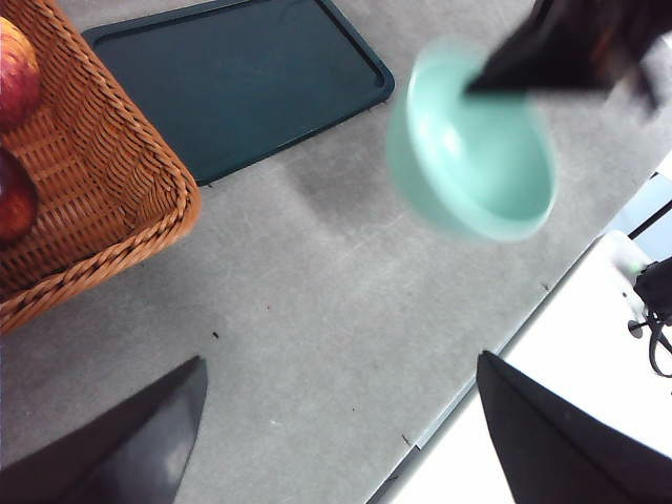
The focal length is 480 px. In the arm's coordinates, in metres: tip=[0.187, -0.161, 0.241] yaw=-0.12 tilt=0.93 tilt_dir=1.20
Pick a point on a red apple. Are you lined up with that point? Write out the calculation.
Red apple: pixel (19, 72)
Where the gripper would land if lowered vertically: (237, 467)
Error right in the image ≈ -0.165 m
Error up in the image ≈ 0.207 m
Image right, in the arm's axes = (cos(yaw), sin(yaw)) = (cos(-0.12), sin(-0.12)) = (0.993, -0.120)
Image up, in the arm's axes = (-sin(yaw), cos(yaw)) = (0.120, 0.993)
Move = error right · image right + error up · image up = -0.165 · (0.993, -0.120) + 0.207 · (0.120, 0.993) = (-0.139, 0.225) m
Target = tip + move = (0.187, -0.161) + (-0.139, 0.225) = (0.048, 0.064) m
Length of the move = √((-0.139)² + 0.225²) = 0.264 m
Lined up (within 0.02 m)? 0.264 ≥ 0.02, so no
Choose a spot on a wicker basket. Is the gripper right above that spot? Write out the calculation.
Wicker basket: pixel (120, 196)
Where the gripper would land if lowered vertically: (237, 467)
Error right in the image ≈ -0.103 m
Error up in the image ≈ 0.169 m
Image right, in the arm's axes = (cos(yaw), sin(yaw)) = (cos(-0.12), sin(-0.12)) = (0.993, -0.120)
Image up, in the arm's axes = (-sin(yaw), cos(yaw)) = (0.120, 0.993)
Move = error right · image right + error up · image up = -0.103 · (0.993, -0.120) + 0.169 · (0.120, 0.993) = (-0.082, 0.180) m
Target = tip + move = (0.187, -0.161) + (-0.082, 0.180) = (0.105, 0.019) m
Length of the move = √((-0.082)² + 0.180²) = 0.198 m
Lined up (within 0.02 m)? 0.198 ≥ 0.02, so no
